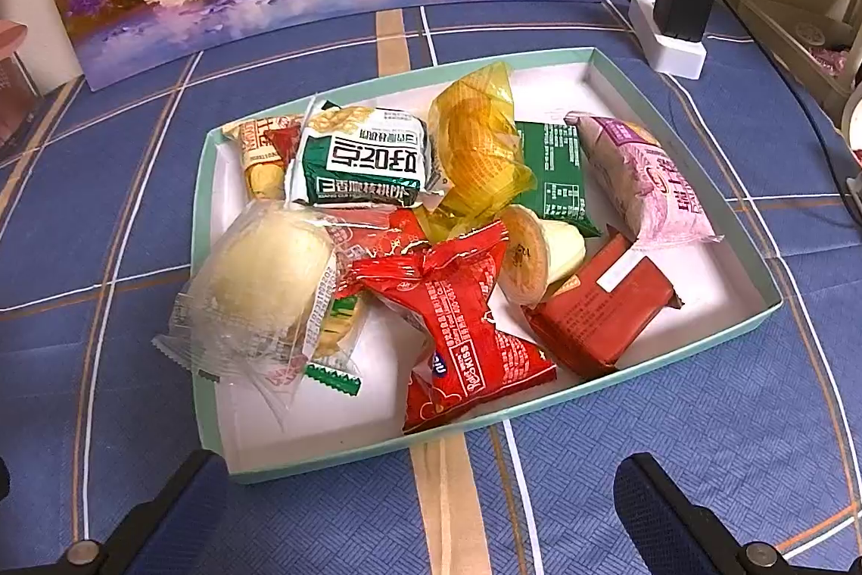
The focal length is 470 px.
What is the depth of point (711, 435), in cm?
19.2
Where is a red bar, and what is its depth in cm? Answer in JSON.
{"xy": [599, 307], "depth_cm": 20.0}
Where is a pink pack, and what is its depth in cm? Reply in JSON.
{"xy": [645, 182], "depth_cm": 21.0}
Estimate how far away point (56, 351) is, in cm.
24.9
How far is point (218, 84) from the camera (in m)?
0.36
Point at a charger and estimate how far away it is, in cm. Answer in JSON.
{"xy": [679, 11], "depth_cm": 27.6}
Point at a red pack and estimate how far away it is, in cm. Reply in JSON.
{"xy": [463, 329], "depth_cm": 17.5}
